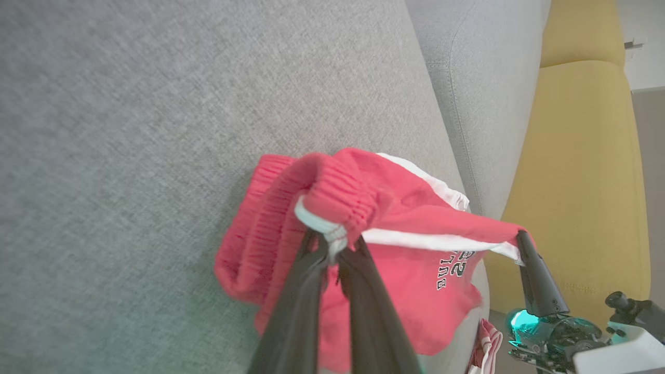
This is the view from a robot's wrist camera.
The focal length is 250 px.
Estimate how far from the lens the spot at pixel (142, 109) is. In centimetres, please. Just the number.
10.5
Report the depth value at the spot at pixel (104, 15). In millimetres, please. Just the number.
93
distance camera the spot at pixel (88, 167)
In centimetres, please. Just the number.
9.2
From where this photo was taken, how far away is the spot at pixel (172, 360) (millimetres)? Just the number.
120
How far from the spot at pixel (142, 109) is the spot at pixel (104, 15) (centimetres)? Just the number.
3.7
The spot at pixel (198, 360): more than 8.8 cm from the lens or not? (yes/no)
Yes
